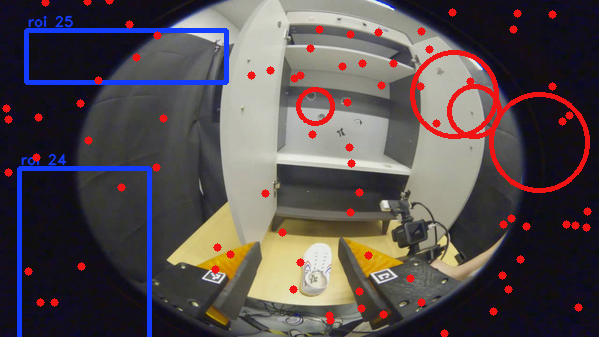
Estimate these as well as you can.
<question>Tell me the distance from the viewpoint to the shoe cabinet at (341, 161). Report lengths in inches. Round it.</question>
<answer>Roughly 18 inches</answer>
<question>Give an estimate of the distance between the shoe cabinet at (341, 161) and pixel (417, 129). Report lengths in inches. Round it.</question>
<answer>Roughly 13 inches</answer>
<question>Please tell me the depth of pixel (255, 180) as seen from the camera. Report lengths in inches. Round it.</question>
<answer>Roughly 12 inches</answer>
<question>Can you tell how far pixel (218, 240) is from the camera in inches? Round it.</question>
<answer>Roughly 17 inches</answer>
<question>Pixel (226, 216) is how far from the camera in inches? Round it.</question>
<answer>Roughly 23 inches</answer>
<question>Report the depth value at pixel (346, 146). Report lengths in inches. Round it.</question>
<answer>Roughly 27 inches</answer>
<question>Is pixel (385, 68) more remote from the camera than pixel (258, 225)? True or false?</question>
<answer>True</answer>
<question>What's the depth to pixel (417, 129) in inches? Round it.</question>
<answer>Roughly 16 inches</answer>
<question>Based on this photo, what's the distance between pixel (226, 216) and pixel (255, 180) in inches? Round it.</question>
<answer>Roughly 17 inches</answer>
